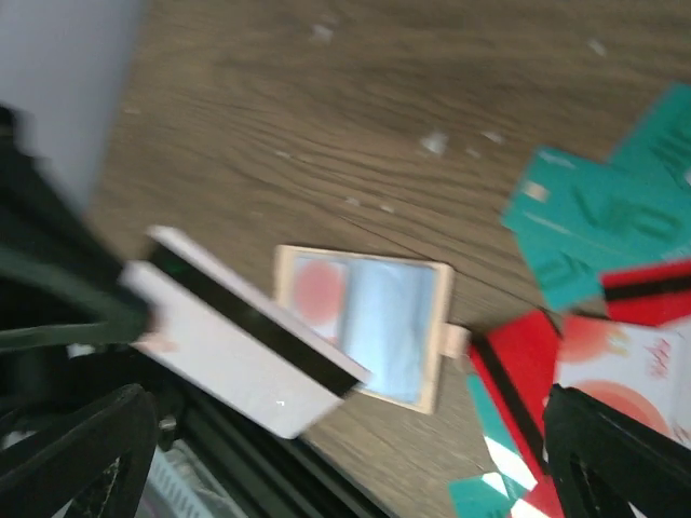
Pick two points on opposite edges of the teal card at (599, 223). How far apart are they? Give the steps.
True size ≈ 5.7 cm
Endpoints: (587, 263), (616, 168)
Size in pixels = √((616 - 587)² + (263 - 168)²) = 99 px
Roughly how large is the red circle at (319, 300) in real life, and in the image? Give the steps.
True size ≈ 5.3 cm
Endpoints: (319, 260), (319, 324)
Size in pixels = 324 - 260 = 64 px
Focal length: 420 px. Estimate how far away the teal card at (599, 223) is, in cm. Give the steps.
Depth = focal length × true size / size in pixels = 420 × 5.7 / 99 = 24.2 cm
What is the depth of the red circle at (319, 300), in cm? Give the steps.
Depth = focal length × true size / size in pixels = 420 × 5.3 / 64 = 34.8 cm
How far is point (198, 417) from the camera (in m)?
0.431
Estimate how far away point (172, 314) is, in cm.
14.3
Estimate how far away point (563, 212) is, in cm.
25.3
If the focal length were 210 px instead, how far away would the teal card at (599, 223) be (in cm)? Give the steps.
Depth = focal length × true size / size in pixels = 210 × 5.7 / 99 = 12.1 cm
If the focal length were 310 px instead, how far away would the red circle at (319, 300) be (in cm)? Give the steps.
Depth = focal length × true size / size in pixels = 310 × 5.3 / 64 = 25.7 cm
